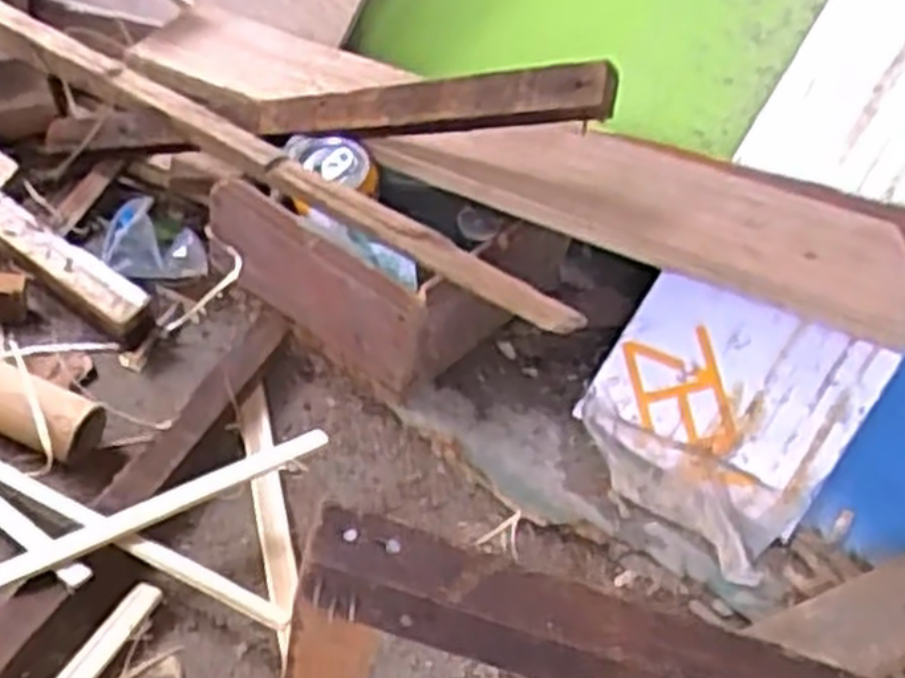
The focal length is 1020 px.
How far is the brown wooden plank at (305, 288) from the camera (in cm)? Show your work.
Edge pixels: (210, 220), (417, 359)
Physical size: about 18.8 cm
Size in the image = sqrt((417 - 210)^2 + (359 - 220)^2) = 249 px
Depth = focal length * physical size / size in the image = 1020 * 18.8 / 249 = 77.0 cm
